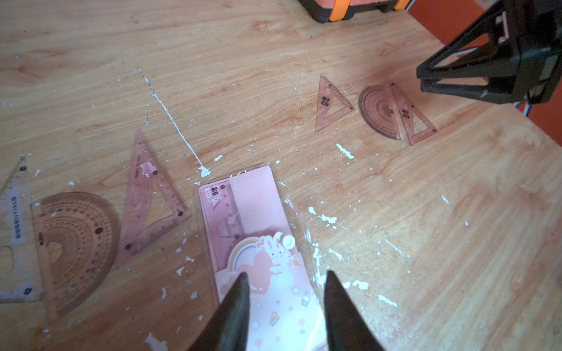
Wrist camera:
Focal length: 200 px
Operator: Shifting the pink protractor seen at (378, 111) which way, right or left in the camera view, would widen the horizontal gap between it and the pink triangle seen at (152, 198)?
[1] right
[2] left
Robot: [1]
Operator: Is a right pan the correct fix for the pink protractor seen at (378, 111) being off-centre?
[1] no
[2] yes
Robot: [2]
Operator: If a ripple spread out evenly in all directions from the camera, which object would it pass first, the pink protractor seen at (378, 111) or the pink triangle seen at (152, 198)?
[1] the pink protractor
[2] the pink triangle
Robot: [2]
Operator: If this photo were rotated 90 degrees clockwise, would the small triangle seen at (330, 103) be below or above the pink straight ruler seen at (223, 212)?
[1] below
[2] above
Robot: [1]
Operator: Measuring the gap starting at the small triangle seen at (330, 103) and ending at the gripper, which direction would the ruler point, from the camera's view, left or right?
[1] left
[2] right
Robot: [1]
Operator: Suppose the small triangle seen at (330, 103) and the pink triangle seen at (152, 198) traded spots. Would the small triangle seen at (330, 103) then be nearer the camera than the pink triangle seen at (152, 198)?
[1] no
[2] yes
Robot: [2]
